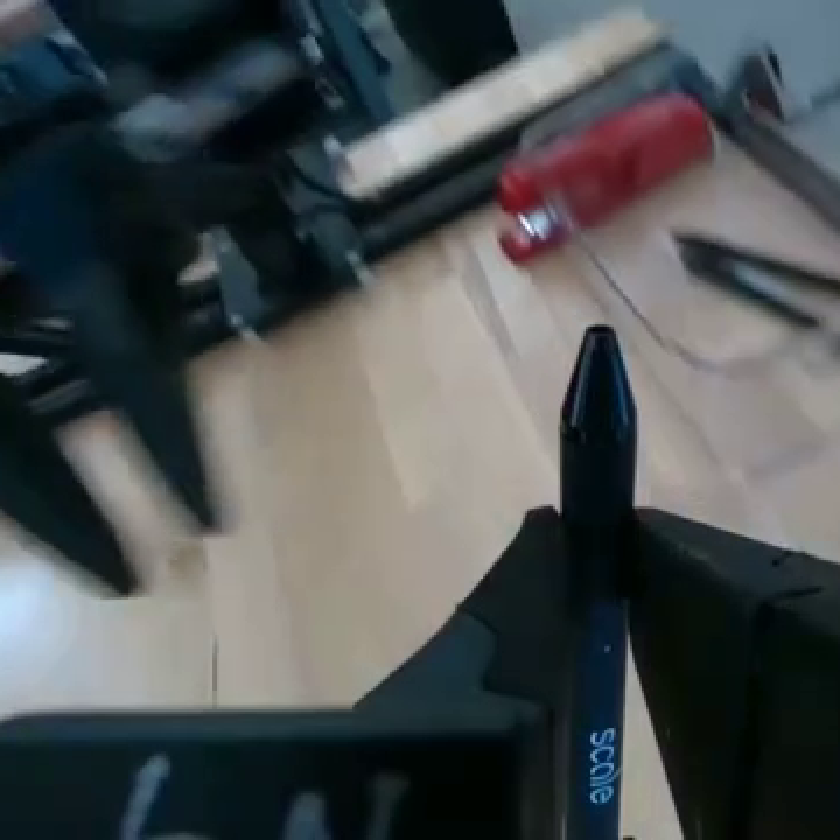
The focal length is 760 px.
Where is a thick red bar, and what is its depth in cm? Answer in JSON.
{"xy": [596, 162], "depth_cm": 55.7}
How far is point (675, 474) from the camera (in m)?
0.439
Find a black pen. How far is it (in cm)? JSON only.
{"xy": [596, 444], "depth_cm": 9.8}
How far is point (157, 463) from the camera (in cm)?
15.4
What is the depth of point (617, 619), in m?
0.105
